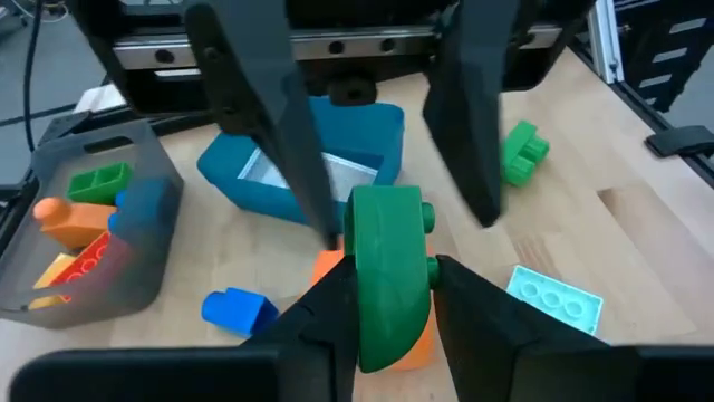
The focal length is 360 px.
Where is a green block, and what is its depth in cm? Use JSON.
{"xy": [388, 274], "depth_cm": 9.5}
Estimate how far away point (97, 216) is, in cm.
38.7
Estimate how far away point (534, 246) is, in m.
0.31
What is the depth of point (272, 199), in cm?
34.1
